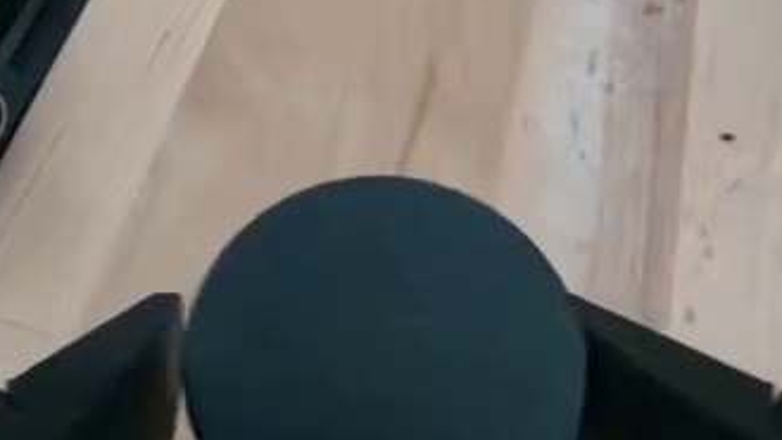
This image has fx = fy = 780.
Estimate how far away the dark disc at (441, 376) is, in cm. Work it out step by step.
Physical size ≈ 4.2 cm
Edge pixels: (184, 376), (583, 376)
Size in pixels = 583 − 184 = 399 px
Distance from the camera = focal length × physical size / size in pixels = 780 × 4.2 / 399 = 8.2 cm
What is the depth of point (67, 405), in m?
0.071
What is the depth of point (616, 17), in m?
0.221
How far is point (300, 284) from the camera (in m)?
0.086
